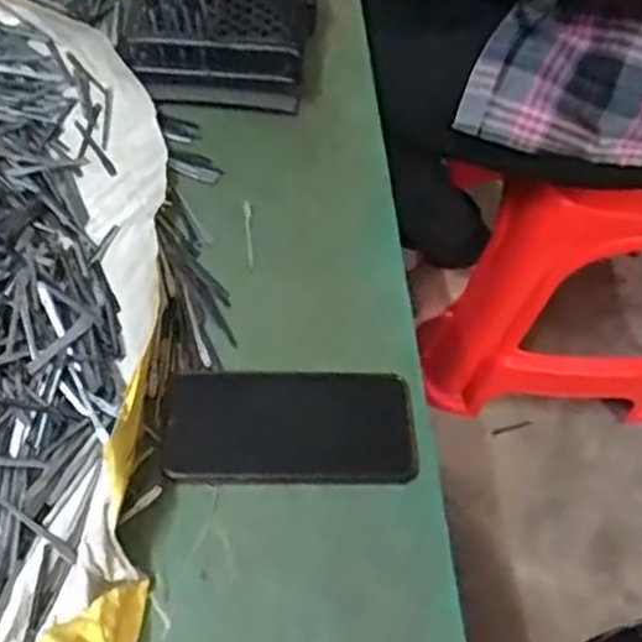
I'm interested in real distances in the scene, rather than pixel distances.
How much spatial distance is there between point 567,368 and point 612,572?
303 mm

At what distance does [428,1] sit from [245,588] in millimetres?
752

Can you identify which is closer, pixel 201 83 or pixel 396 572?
pixel 396 572

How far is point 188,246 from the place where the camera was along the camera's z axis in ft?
1.93

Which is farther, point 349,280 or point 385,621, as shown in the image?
point 349,280

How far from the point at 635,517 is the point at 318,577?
0.88m

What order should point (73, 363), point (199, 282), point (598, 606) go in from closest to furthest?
1. point (73, 363)
2. point (199, 282)
3. point (598, 606)

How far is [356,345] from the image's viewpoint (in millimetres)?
546

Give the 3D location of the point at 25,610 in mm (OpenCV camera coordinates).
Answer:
(-168, 165, 417)

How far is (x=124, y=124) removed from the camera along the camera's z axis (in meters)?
0.64

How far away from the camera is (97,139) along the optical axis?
63.0 cm

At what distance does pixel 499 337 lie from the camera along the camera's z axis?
43.37 inches

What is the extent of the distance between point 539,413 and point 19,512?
3.130 ft

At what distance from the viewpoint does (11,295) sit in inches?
19.93

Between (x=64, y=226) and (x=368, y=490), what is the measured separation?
1.002 feet

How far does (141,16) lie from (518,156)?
0.41m

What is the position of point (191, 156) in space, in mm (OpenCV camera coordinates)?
(-109, -137, 632)

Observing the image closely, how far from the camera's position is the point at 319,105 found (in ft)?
2.25

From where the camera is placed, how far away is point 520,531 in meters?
1.14

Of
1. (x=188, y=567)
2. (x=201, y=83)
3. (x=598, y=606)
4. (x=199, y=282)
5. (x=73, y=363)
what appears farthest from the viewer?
(x=598, y=606)

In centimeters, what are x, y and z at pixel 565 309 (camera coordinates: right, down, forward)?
(42.5, -1.9, 139.4)

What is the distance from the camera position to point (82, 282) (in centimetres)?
54.5

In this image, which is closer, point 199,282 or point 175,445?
point 175,445
